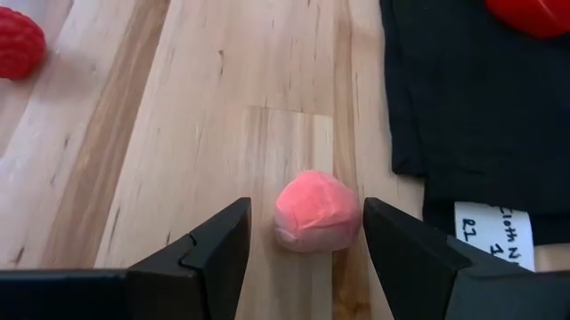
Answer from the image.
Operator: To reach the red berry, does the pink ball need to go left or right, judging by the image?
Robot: left
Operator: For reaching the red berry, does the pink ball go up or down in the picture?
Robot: up
